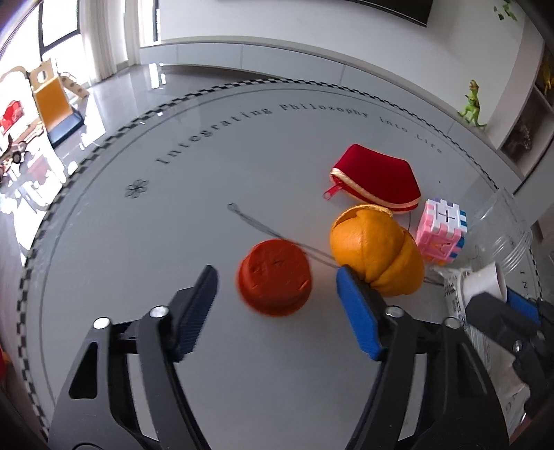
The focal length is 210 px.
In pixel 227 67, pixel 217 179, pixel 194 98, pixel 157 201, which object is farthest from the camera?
pixel 227 67

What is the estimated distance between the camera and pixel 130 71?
1.78m

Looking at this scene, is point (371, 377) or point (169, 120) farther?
point (169, 120)

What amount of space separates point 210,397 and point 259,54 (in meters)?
1.42

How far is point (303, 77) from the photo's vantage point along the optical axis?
39.40 inches

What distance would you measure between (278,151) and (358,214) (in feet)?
0.41

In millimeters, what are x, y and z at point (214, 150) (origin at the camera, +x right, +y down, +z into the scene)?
(-66, -74, 205)

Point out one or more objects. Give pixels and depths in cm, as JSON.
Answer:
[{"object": "red-brown cap", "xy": [274, 282], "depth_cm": 10.5}, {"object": "red pouch", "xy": [377, 180], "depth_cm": 16.7}]

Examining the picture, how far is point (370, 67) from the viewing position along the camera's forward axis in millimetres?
844

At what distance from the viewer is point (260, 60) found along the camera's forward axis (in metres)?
1.01

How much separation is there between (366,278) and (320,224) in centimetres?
7.1

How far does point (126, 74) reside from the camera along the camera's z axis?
170.9 centimetres

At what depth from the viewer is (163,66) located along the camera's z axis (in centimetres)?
154.6

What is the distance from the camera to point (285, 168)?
200mm

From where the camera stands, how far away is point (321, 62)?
2.895 ft

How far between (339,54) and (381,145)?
44.52 inches

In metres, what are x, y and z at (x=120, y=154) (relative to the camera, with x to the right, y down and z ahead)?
(-0.185, -0.078, 0.191)

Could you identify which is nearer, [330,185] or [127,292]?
[127,292]
